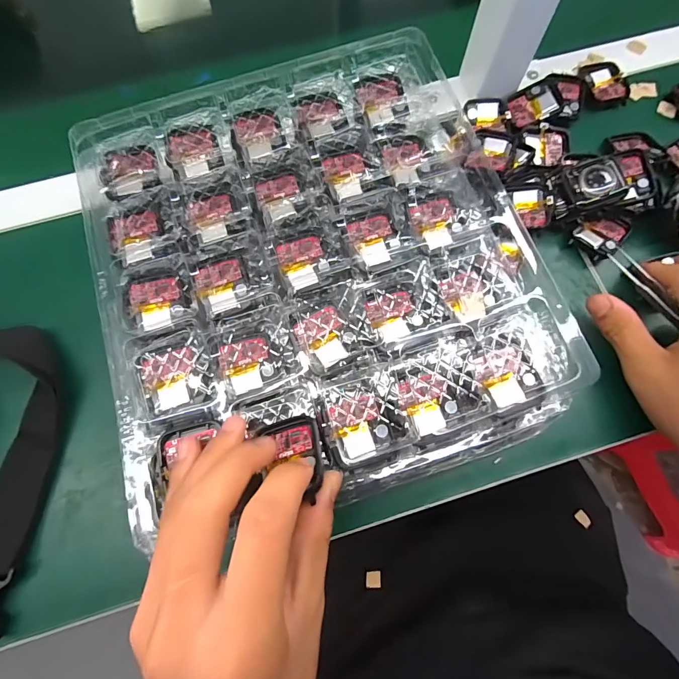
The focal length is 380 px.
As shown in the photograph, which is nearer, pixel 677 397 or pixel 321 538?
pixel 321 538

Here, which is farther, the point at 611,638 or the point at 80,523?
the point at 611,638

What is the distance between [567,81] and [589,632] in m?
0.48

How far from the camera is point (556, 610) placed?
324 millimetres

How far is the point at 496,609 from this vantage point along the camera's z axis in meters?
0.34

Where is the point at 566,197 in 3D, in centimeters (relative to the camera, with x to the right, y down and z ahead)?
(17.5, -10.9, 29.1)

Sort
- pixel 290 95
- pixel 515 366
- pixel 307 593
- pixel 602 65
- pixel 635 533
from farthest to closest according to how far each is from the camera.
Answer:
pixel 635 533
pixel 602 65
pixel 290 95
pixel 515 366
pixel 307 593

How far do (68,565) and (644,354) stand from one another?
0.40 meters

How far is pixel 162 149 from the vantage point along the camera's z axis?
0.899 feet

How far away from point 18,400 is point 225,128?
24.9 cm

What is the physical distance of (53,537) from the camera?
251 millimetres

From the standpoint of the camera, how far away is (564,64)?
35.8cm

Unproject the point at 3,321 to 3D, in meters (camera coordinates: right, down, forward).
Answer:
(-0.310, -0.016, 0.347)

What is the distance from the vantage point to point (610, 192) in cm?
28.1

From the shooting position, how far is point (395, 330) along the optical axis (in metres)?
0.24

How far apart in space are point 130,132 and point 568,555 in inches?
20.39

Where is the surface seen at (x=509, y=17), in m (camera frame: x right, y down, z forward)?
(0.123, -0.232, 0.271)

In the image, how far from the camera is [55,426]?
10.19 inches

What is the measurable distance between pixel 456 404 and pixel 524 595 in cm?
24.0

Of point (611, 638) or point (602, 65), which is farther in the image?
point (602, 65)

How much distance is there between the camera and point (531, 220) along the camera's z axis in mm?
288

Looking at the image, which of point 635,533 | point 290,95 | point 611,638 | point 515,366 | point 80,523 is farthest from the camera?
point 635,533

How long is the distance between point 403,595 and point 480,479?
20.8 centimetres
